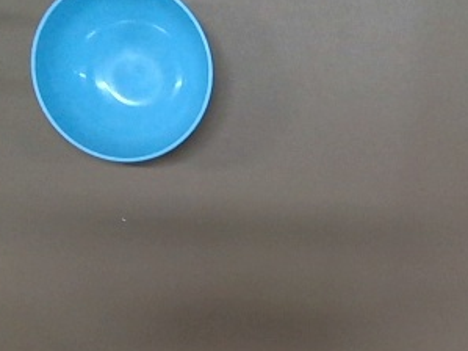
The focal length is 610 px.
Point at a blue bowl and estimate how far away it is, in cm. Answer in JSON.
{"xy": [122, 71], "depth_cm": 49.3}
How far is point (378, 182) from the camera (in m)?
0.53
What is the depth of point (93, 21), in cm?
46.9
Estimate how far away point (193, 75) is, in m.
0.48
